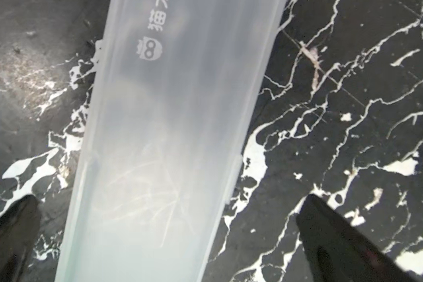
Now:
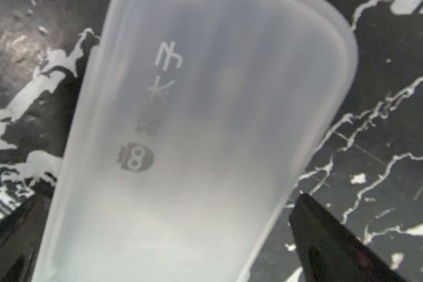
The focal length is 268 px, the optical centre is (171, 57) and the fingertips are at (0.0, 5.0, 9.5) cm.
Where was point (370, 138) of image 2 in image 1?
[353, 83]
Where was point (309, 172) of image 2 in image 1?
[311, 108]
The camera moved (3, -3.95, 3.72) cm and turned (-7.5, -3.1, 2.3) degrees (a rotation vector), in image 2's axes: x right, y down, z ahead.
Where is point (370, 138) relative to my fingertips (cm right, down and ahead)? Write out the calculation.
In image 1: (353, 83)
Lens distortion: small
With the camera's turn undone = (353, 83) rotated by (7.5, 3.1, -2.3) degrees = (375, 40)
Disparity in y = 40 − 138 = -98 px
Pixels from centre = 40 − 57 = -17 px
Depth = (focal length × move down − pixels from centre × move ahead) / disparity = (268 × (-3.95) − (-17) × 3.72) / (-98) = (-1058.6 − (-63.24)) / (-98) = -995.36 / (-98) = 10.2 cm
Right of the camera ≈ 7.6 cm
Down from the camera ≈ 2.9 cm
From the fingertips = (right, down, depth) − fingertips = (7.6, 2.9, 10.2) − (0.0, 5.0, 9.5) = (7.6, -2.1, 0.7) cm
Is that point where the fingertips would close? no
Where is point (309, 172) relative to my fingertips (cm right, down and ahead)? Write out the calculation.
In image 1: (311, 108)
Lens distortion: small
With the camera's turn undone = (311, 108) rotated by (7.5, 3.1, -2.3) degrees = (329, 67)
Disparity in y = 67 − 172 = -105 px
Pixels from centre = 67 − 57 = 10 px
Depth = (focal length × move down − pixels from centre × move ahead) / disparity = (268 × (-3.95) − 10 × 3.72) / (-105) = (-1058.6 − 37.2) / (-105) = -1095.8 / (-105) = 10.4 cm
Right of the camera ≈ 5.4 cm
Down from the camera ≈ 4.2 cm
From the fingertips = (right, down, depth) − fingertips = (5.4, 4.2, 10.4) − (0.0, 5.0, 9.5) = (5.4, -0.8, 0.9) cm
Is that point where the fingertips would close? no
